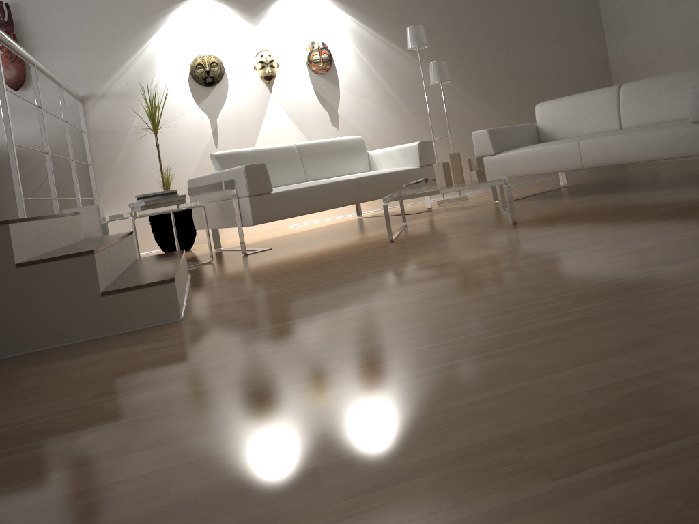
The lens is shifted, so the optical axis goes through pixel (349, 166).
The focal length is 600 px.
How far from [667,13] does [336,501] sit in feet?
20.4

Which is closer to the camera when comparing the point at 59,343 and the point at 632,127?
the point at 59,343

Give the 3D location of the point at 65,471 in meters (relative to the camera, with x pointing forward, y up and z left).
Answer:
(1.01, -0.52, 0.48)

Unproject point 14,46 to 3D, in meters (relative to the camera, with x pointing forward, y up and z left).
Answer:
(3.44, 0.69, 1.93)

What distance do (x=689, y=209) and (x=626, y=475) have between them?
2.33 meters

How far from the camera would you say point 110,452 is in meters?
1.06

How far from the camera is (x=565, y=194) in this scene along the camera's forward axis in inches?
173

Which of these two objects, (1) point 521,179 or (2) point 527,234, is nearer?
(2) point 527,234

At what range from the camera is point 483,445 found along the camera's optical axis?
0.86m

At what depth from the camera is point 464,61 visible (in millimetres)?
6268

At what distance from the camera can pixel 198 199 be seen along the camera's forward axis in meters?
4.35

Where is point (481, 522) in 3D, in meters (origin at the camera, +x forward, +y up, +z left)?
(0.68, -0.41, -0.15)

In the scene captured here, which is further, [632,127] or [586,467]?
[632,127]

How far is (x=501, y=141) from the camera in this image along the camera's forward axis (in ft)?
15.1

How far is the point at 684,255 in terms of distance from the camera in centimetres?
184

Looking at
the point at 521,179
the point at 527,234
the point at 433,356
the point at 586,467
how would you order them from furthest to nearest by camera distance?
1. the point at 521,179
2. the point at 527,234
3. the point at 433,356
4. the point at 586,467

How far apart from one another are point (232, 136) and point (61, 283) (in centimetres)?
368

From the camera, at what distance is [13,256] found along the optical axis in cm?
202

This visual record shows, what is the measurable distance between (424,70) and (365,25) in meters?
0.76

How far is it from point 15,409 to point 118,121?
14.3 ft

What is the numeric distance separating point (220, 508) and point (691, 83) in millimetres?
4161

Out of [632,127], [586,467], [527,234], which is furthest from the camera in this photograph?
[632,127]

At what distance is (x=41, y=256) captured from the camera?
2.18 m
